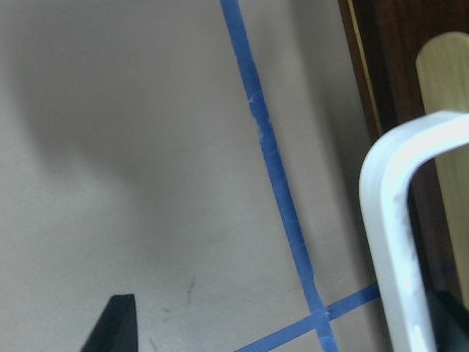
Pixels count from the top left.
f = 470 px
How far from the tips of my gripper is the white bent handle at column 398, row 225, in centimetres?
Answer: roughly 4.9 centimetres
